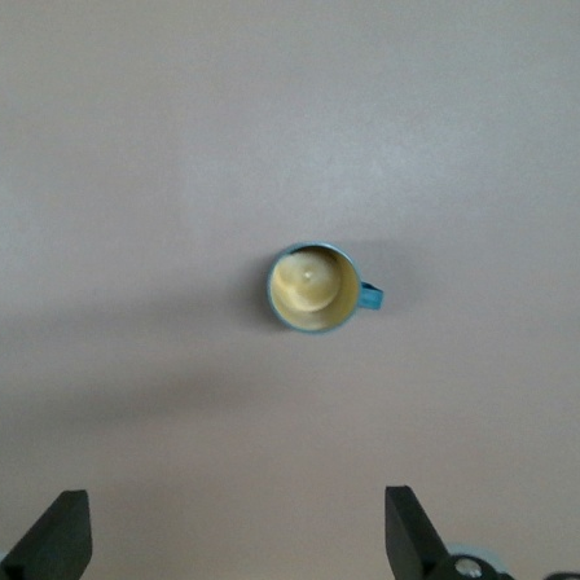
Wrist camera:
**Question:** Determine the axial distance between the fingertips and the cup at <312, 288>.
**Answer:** 38.7 cm

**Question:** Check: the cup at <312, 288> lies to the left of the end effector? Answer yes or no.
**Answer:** No

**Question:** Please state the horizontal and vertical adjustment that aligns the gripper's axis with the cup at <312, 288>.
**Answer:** Right: 5.6 cm, up: 4.2 cm

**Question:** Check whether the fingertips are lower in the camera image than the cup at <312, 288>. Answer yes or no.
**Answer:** Yes

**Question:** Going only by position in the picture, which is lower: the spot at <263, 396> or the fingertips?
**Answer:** The fingertips

